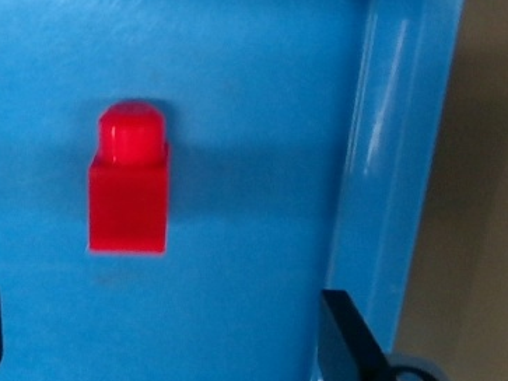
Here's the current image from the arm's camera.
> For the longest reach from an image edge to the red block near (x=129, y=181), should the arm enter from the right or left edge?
right
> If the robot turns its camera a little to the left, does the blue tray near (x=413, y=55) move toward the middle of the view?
no
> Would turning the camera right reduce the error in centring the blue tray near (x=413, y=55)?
yes
